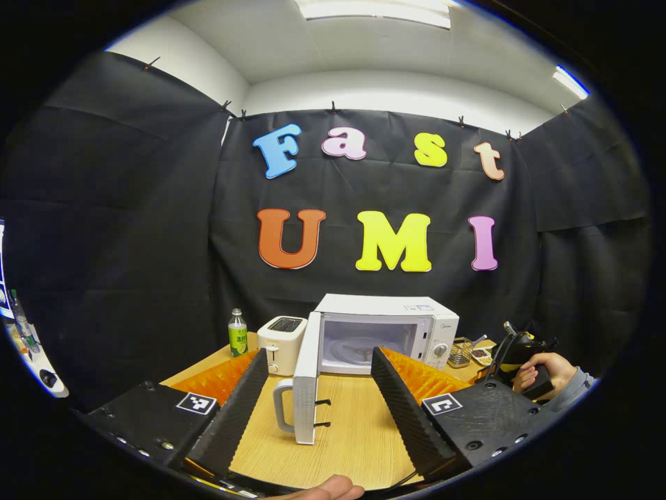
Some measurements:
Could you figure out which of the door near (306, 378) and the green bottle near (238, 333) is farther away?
It would be the green bottle.
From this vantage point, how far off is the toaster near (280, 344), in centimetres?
53.9 cm or so.
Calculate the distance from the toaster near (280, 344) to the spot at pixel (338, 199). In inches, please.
The distance is about 28.7 in.
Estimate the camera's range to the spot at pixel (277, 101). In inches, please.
The depth is 42.4 in.
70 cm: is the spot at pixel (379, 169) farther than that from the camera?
yes
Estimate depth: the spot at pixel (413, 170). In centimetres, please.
The depth is 98.6 cm.
